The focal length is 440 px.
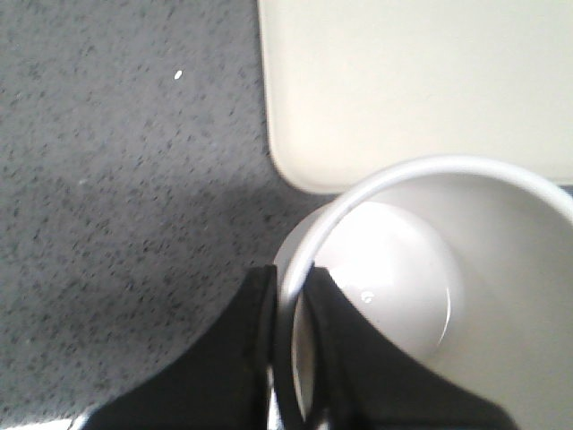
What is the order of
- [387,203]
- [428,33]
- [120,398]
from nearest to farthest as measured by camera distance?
1. [120,398]
2. [387,203]
3. [428,33]

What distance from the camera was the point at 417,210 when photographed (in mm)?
175

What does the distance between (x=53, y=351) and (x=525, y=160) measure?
13.36 inches

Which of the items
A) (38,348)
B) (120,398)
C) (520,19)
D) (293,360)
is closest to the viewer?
(120,398)

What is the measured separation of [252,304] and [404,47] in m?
0.289

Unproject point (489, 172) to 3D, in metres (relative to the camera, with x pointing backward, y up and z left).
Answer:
(-0.125, 0.006, -0.057)

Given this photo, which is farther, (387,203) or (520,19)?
(520,19)

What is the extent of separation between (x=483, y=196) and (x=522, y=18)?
307 mm

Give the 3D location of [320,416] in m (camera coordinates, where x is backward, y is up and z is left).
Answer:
(-0.081, -0.040, -0.006)

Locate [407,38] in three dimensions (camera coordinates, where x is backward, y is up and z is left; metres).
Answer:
(-0.336, 0.119, -0.092)

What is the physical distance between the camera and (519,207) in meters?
0.138

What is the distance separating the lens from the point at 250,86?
29.3 centimetres

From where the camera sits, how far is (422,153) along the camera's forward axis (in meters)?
0.315

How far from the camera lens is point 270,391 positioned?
9.6cm

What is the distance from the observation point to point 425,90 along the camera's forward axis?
0.329 m

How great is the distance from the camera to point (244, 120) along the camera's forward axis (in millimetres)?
286

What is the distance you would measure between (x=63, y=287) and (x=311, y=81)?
0.199m

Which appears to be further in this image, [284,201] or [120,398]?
[284,201]

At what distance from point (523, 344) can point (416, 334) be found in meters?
0.041

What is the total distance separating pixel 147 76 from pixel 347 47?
14.3cm

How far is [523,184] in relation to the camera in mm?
127

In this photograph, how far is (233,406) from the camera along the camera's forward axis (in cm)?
6.0
